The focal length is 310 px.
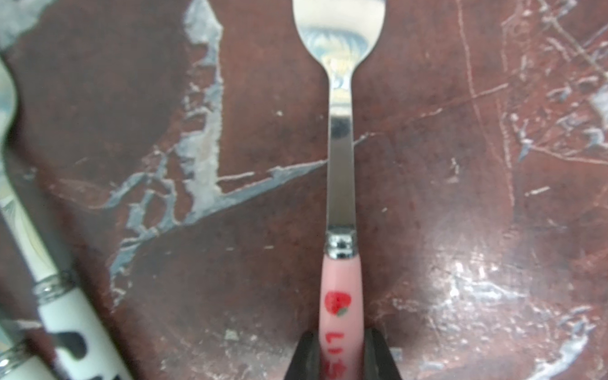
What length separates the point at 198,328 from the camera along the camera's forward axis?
0.106 m

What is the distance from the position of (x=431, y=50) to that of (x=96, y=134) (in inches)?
3.81

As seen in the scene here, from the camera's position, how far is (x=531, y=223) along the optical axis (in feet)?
0.268

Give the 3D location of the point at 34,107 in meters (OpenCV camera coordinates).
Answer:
(-0.076, -0.023, 0.096)

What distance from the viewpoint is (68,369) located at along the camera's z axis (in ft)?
0.336

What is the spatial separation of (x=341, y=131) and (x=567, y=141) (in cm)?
6.2

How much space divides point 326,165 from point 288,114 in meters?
0.017

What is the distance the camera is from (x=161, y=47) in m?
0.086

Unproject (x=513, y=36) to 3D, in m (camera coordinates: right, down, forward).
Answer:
(0.054, -0.037, 0.071)

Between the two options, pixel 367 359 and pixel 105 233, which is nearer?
pixel 367 359

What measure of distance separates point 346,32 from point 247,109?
33 mm

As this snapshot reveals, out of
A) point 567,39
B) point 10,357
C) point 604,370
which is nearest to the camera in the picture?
point 567,39

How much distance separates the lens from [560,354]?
0.090 m

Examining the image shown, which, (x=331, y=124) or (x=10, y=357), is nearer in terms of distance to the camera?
(x=331, y=124)

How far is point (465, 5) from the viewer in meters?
0.071

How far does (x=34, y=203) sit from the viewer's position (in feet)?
0.339

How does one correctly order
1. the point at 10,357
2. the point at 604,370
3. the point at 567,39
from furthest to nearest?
the point at 10,357, the point at 604,370, the point at 567,39

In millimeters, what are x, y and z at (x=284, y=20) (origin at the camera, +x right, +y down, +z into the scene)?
(-5, -42, 79)

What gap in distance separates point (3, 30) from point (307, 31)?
0.084m

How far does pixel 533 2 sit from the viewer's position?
0.068 m

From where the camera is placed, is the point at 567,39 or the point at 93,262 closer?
the point at 567,39

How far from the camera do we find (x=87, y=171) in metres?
0.098

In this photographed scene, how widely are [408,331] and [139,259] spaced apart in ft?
0.283
